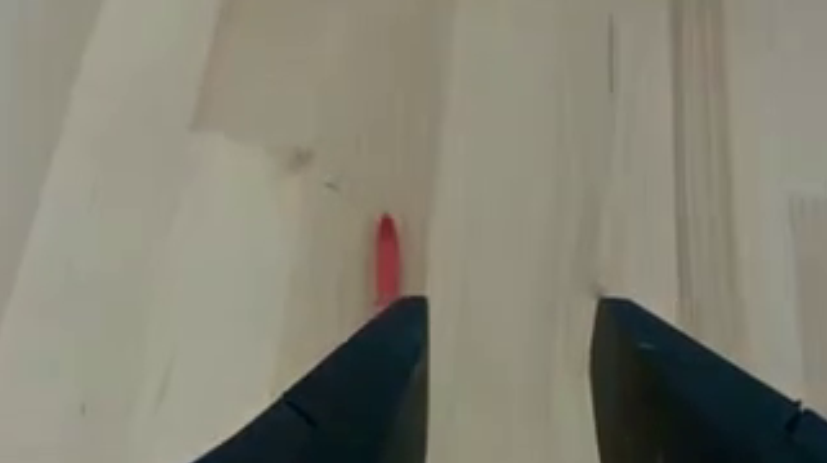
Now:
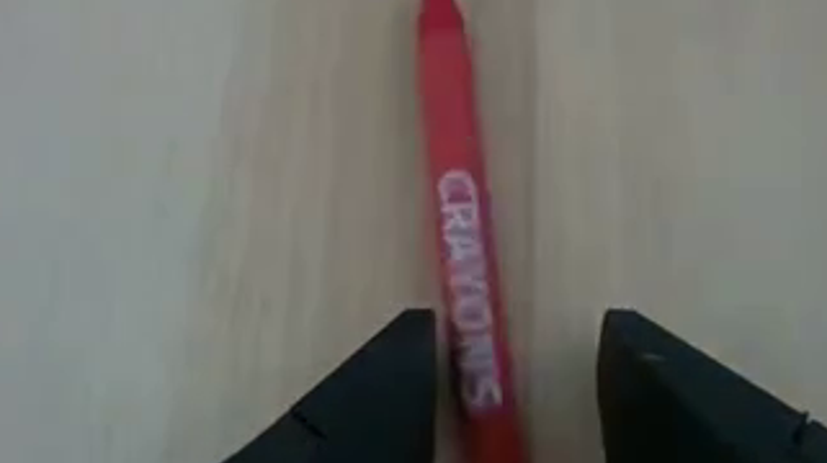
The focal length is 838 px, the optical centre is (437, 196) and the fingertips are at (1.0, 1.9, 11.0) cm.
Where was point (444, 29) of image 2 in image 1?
[388, 240]
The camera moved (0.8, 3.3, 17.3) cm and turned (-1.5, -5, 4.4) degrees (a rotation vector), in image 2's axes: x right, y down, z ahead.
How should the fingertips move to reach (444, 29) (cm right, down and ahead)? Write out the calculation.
Same point in image 1: (388, 240)
Lens distortion: small
Corrected for the turn = (388, 240) rotated by (1.5, 5, -4.4) degrees = (464, 219)
Shift in y = 219 - 29 = 190 px
Pixels from centre = 219 - 196 = 23 px
Depth = (focal length * move down - pixels from centre * move ahead) / shift = (838 * 3.3 - 23 * 17.3) / 190 = (2765.4 - 397.9) / 190 = 2367.5 / 190 = 12.5 cm
Right of the camera = (x - centre x) * depth / focal length = (444 - 437) * 12.5 / 838 = 0.1 cm
Down from the camera = (y - centre y) * depth / focal length = (29 - 196) * 12.5 / 838 = -2.5 cm
Offset = (right, down, depth) - fingertips = (0.1, -2.5, 12.5) - (1.0, 1.9, 11.0) = (-0.9, -4.4, 1.5) cm
If I closed now, would that point be between the fingertips? no
